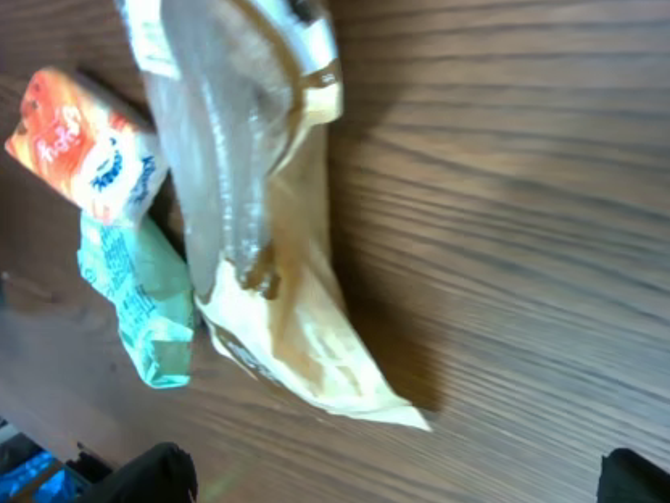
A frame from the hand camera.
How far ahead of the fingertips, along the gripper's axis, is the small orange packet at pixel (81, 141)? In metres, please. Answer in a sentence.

The axial distance from the jaws to the small orange packet at pixel (81, 141) is 0.176 metres.

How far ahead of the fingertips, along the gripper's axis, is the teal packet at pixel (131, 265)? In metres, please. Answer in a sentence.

The axial distance from the jaws to the teal packet at pixel (131, 265) is 0.165 metres.

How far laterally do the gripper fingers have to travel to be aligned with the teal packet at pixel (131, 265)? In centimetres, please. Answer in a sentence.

Laterally, the teal packet at pixel (131, 265) lies away from the gripper tips by 13.8 centimetres left.

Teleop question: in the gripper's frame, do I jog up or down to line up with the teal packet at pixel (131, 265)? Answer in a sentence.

To aim directly at the teal packet at pixel (131, 265), the end effector must shift, in its own frame, down.

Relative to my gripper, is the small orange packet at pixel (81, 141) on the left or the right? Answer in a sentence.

Measured against the claw, the small orange packet at pixel (81, 141) lies left.

